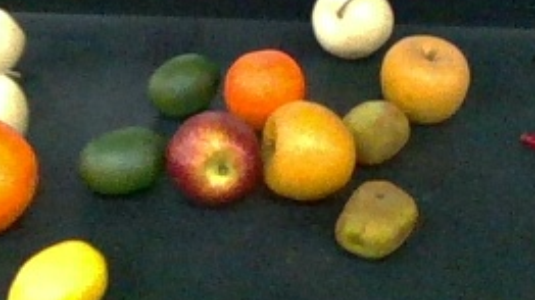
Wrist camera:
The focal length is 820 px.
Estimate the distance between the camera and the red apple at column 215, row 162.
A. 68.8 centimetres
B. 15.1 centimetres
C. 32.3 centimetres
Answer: A.
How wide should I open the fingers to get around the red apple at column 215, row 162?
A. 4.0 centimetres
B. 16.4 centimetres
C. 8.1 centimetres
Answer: C.
